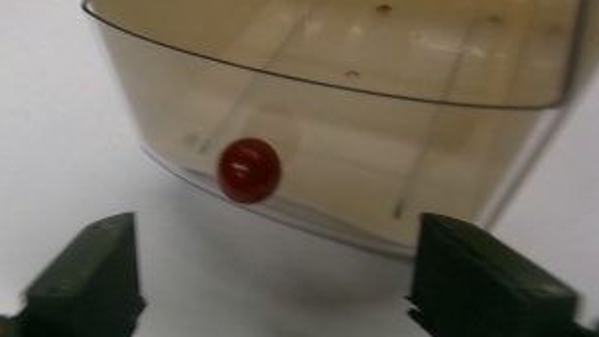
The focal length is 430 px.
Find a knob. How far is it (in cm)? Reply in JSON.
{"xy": [249, 170], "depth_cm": 11.7}
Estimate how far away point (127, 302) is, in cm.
8.8
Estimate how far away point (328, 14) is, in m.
0.245
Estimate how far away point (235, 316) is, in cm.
15.0
